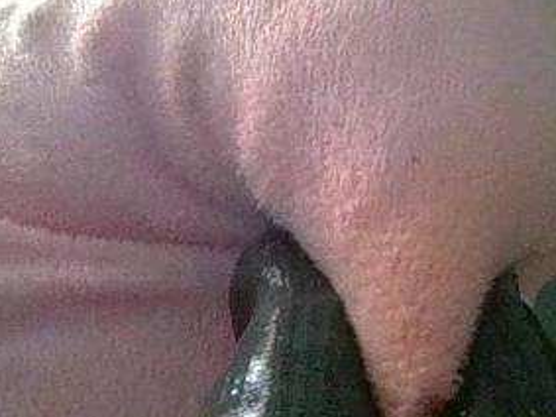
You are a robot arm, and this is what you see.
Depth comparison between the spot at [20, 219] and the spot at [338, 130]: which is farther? the spot at [20, 219]
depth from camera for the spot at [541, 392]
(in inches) 2.5 in
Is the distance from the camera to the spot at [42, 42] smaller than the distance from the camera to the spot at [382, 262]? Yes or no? no
